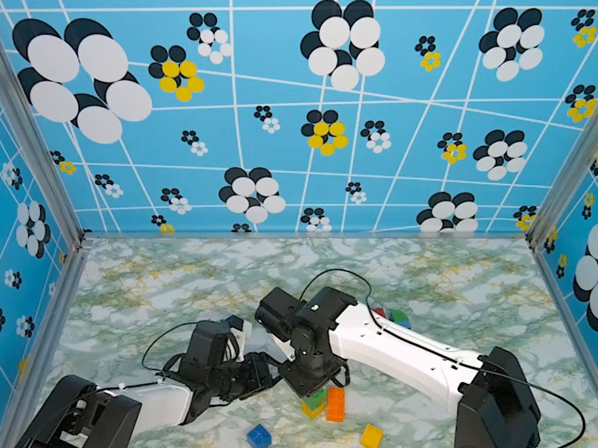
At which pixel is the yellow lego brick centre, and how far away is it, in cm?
(373, 437), 88.4 cm
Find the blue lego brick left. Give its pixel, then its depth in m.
(259, 439), 0.860 m
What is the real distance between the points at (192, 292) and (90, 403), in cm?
60.3
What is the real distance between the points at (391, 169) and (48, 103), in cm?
75.4
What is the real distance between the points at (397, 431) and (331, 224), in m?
0.56
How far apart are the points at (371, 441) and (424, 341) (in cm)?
38.6
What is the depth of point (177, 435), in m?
0.90
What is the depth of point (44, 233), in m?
1.14
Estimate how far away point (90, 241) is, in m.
1.24
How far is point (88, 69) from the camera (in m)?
0.94
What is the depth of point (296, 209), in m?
1.22
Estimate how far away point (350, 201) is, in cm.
120.7
